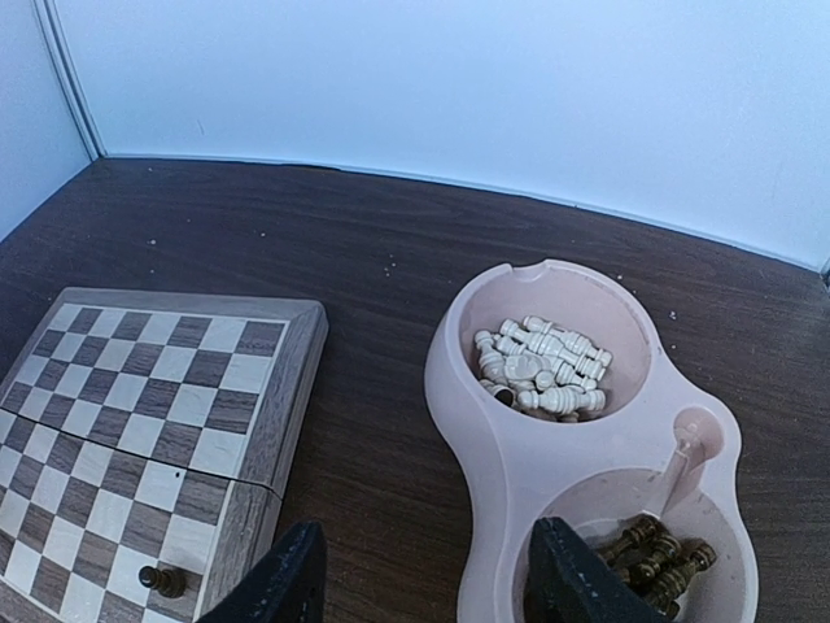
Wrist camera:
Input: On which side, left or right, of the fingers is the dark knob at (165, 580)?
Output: Left
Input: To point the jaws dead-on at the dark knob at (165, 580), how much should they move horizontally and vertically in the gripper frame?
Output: Left: 13.1 centimetres; down: 10.6 centimetres
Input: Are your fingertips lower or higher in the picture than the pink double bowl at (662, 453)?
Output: Lower
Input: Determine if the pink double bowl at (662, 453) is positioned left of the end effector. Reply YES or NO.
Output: NO
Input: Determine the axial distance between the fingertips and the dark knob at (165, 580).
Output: 3.4 centimetres
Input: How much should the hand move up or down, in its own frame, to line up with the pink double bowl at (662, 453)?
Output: Down: 6.3 centimetres
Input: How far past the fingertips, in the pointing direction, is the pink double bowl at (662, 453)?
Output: 8.9 centimetres
